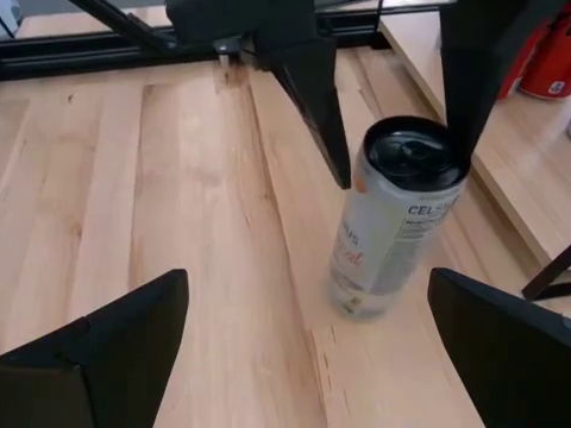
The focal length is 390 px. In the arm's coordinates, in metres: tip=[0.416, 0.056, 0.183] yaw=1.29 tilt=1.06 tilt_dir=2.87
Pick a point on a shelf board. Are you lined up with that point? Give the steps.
Shelf board: at (494, 142)
Going straight down, the gripper lands: below the picture
Gap right in the picture ≈ 0.196 m
Gap up in the picture ≈ 0.233 m
Picture right, in the arm's axes = (cos(yaw), sin(yaw)) = (cos(1.29), sin(1.29)) = (0.277, 0.961)
Picture up, in the arm's axes = (-sin(yaw), cos(yaw)) = (-0.961, 0.277)
Move = gap right · picture right + gap up · picture up = 0.196 · (0.277, 0.961) + 0.233 · (-0.961, 0.277) = (-0.170, 0.253) m
Target = tip + move = (0.416, 0.056) + (-0.170, 0.253) = (0.246, 0.309) m
Length of the move = √((-0.170)² + 0.253²) = 0.305 m
Lined up (within 0.02 m)? 0.305 ≥ 0.02, so no
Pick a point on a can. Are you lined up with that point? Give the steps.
Can: at (393, 214)
Going straight down, the gripper lands: below the picture
Gap right in the picture ≈ 0.048 m
Gap up in the picture ≈ 0.071 m
Picture right, in the arm's axes = (cos(yaw), sin(yaw)) = (cos(1.29), sin(1.29)) = (0.277, 0.961)
Picture up, in the arm's axes = (-sin(yaw), cos(yaw)) = (-0.961, 0.277)
Move = gap right · picture right + gap up · picture up = 0.048 · (0.277, 0.961) + 0.071 · (-0.961, 0.277) = (-0.055, 0.066) m
Target = tip + move = (0.416, 0.056) + (-0.055, 0.066) = (0.361, 0.122) m
Length of the move = √((-0.055)² + 0.066²) = 0.086 m
Lined up (within 0.02 m)? 0.086 ≥ 0.02, so no
